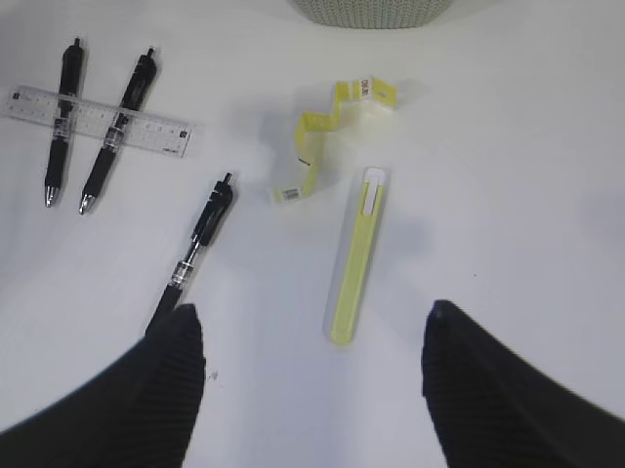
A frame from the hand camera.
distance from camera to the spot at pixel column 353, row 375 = 13.0 inches
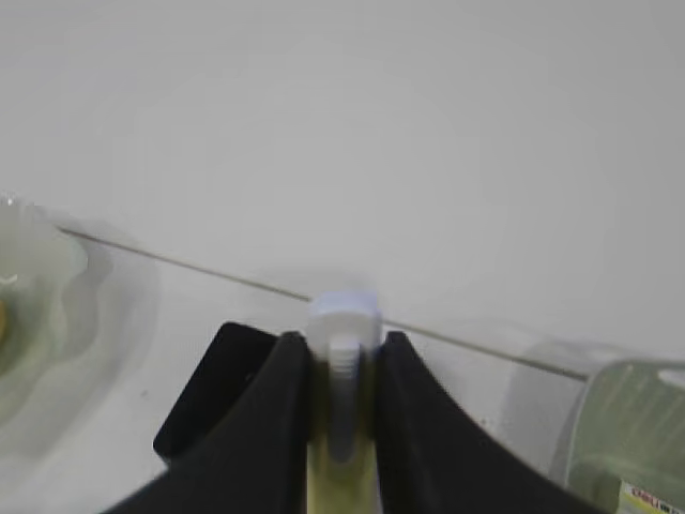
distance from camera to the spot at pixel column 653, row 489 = 12.7 inches
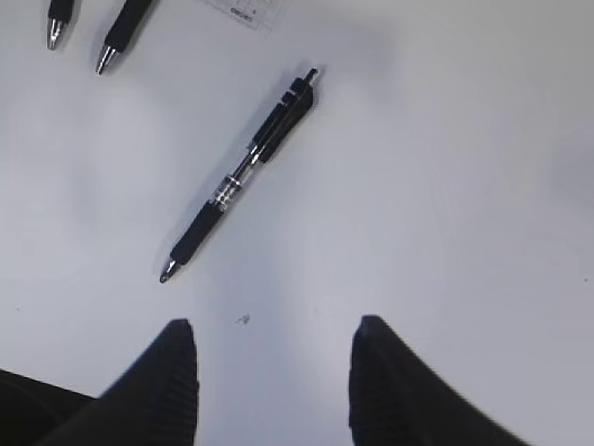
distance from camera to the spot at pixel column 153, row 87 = 12.1 inches
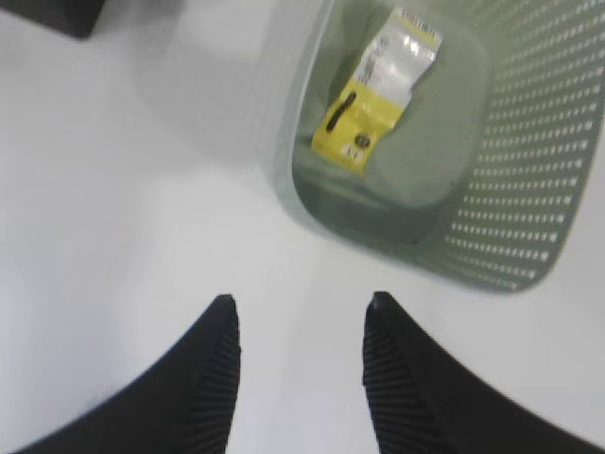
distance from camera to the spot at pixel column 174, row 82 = 10.9 inches
